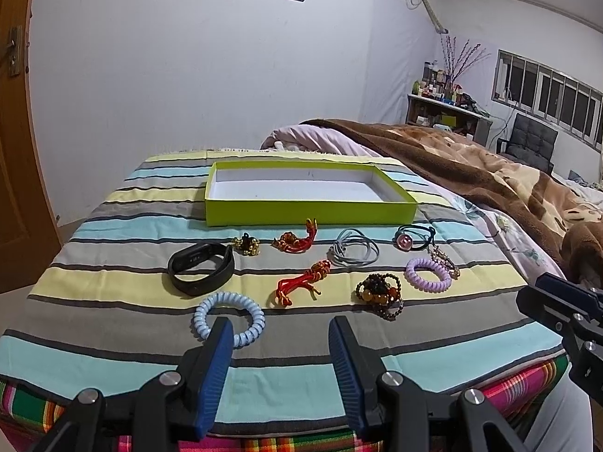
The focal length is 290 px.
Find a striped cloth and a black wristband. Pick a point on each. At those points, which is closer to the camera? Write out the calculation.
Striped cloth: at (104, 321), depth ~ 20.0 cm
Black wristband: at (181, 260), depth ~ 26.2 cm
Compare the depths: 20.0 < 26.2
Closer to the camera: striped cloth
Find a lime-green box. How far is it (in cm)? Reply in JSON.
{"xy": [246, 191], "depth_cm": 41.7}
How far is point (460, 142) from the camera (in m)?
1.27
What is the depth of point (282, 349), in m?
0.20
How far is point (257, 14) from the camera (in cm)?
112.4
